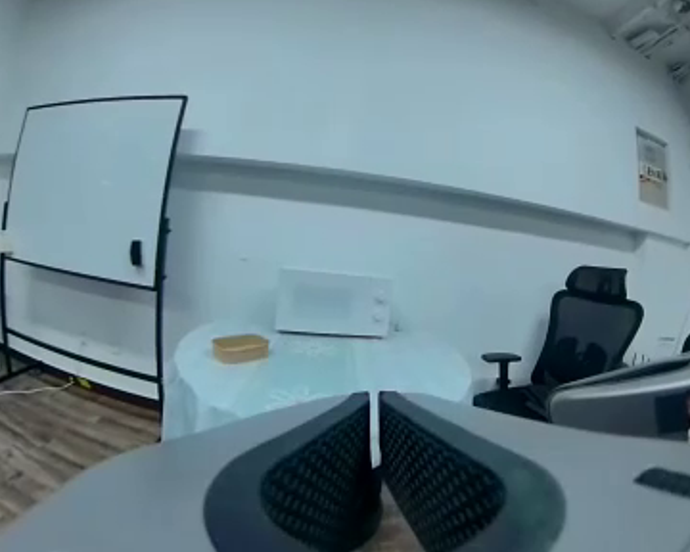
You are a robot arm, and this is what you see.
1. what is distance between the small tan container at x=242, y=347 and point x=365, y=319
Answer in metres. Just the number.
0.5
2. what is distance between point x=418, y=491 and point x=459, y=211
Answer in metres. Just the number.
1.6
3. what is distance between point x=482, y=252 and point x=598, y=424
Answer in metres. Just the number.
1.5
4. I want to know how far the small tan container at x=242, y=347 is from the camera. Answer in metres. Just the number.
0.8
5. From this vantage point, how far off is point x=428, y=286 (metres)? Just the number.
1.5
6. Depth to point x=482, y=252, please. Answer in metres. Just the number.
1.5
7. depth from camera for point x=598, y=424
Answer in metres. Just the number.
0.1
